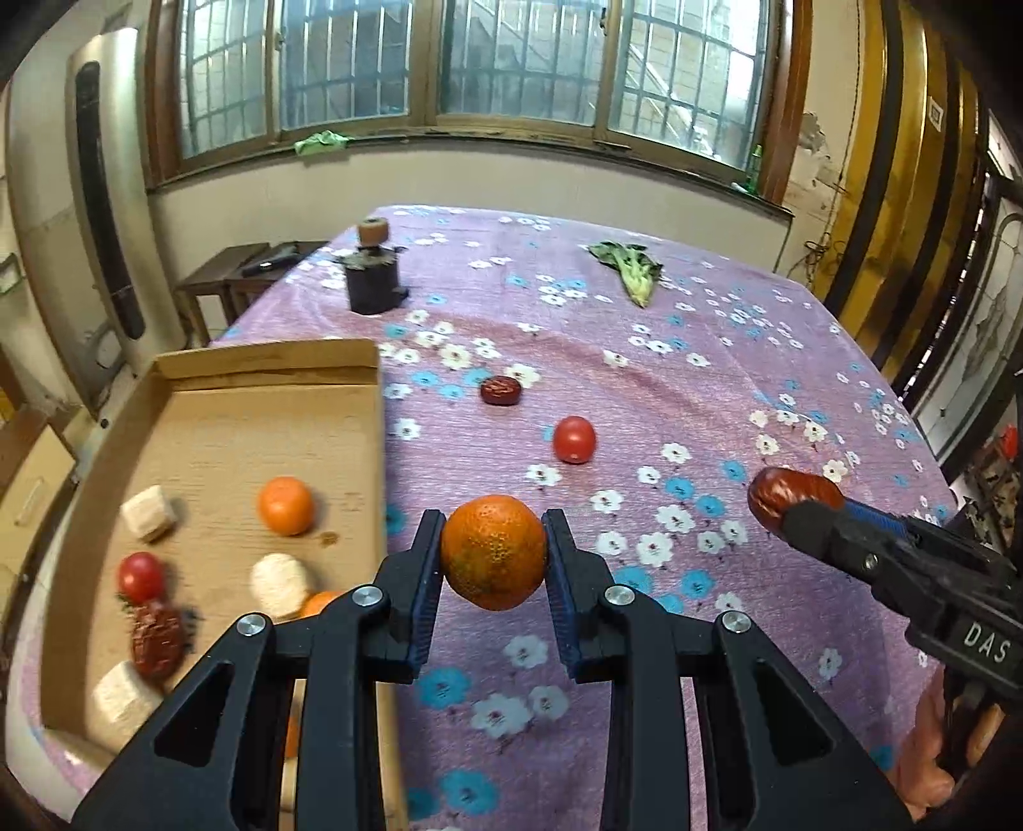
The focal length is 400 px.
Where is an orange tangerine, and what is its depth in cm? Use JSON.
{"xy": [492, 551], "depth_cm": 9.6}
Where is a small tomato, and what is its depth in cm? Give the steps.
Position in the image: (573, 438)
Endpoints: (574, 415), (574, 465)
Size in the image = 465 - 415 = 50 px
Physical size: about 3.2 cm
Depth = focal length * physical size / size in the image = 400 * 3.2 / 50 = 25.6 cm
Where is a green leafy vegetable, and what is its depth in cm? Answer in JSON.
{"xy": [630, 269], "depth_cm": 46.6}
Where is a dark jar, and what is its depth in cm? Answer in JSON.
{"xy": [373, 281], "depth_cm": 35.5}
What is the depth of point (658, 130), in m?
1.10
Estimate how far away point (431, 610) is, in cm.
8.5
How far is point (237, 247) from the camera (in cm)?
129.5
